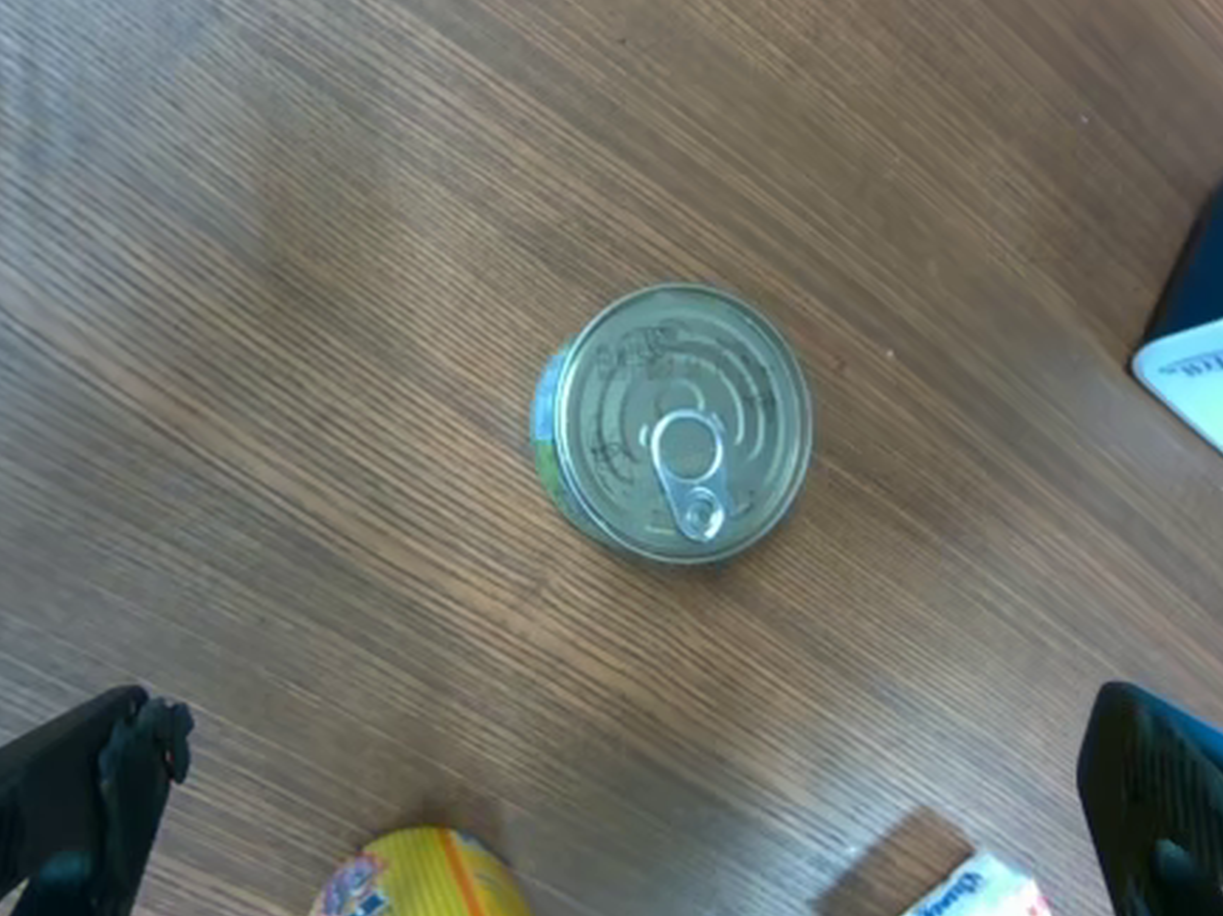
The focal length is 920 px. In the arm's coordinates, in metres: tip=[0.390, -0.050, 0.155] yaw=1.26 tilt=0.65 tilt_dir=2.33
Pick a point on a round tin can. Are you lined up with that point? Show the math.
Round tin can: at (672, 410)
Spot straight below the gripper: (414, 593)
Gap right in the picture ≈ 0.063 m
Gap up in the picture ≈ 0.051 m
Picture right, in the arm's axes = (cos(yaw), sin(yaw)) = (cos(1.26), sin(1.26)) = (0.306, 0.952)
Picture up, in the arm's axes = (-sin(yaw), cos(yaw)) = (-0.952, 0.306)
Move = gap right * picture right + gap up * picture up = 0.063 * (0.306, 0.952) + 0.051 * (-0.952, 0.306) = (-0.029, 0.076) m
Target = tip + move = (0.390, -0.050) + (-0.029, 0.076) = (0.361, 0.026) m
Length of the move = sqrt((-0.029)^2 + 0.076^2) = 0.081 m
Lined up (within 0.02 m)? 0.081 >= 0.02, so no
